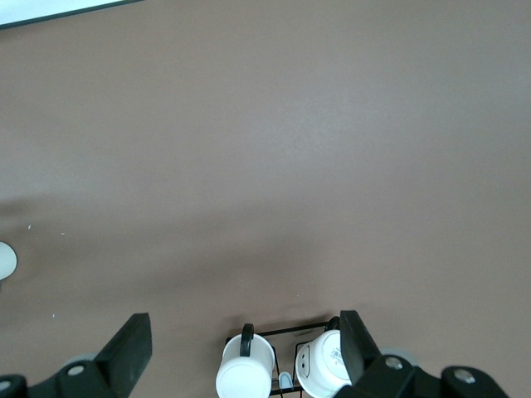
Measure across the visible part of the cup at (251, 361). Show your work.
Actual size ~ 9.4 cm
Endpoints: (221, 361), (274, 361)
Size in the image = 274 - 221 = 53 px
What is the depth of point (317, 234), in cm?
61.7
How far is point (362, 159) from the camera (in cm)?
60.0
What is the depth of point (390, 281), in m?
0.62
